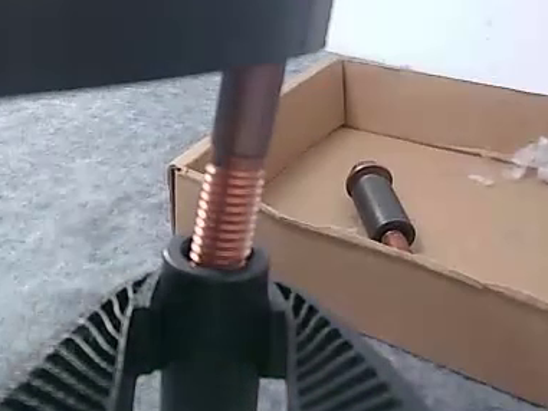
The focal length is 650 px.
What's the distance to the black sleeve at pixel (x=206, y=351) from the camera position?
0.115m
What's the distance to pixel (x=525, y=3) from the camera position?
0.515m
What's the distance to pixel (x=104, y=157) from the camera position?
0.380m
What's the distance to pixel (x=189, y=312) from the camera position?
0.113m
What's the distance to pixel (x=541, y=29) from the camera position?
0.519m
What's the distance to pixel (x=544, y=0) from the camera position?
0.508m
